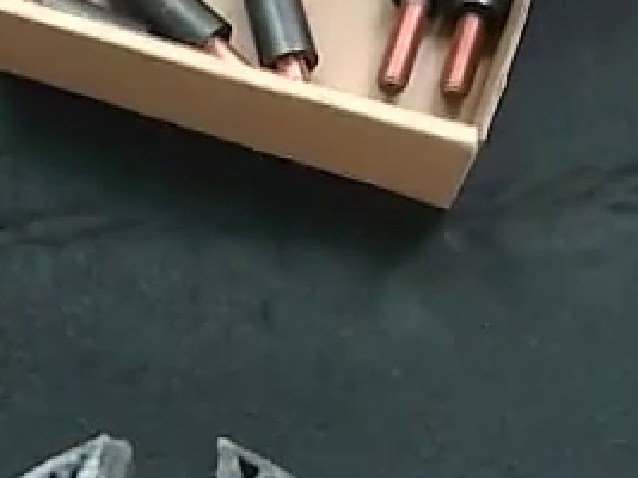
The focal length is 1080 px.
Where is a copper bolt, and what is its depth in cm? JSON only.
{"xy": [459, 65], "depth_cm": 32.3}
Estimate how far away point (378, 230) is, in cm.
32.7
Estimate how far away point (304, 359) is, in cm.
31.5
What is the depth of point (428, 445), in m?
0.305
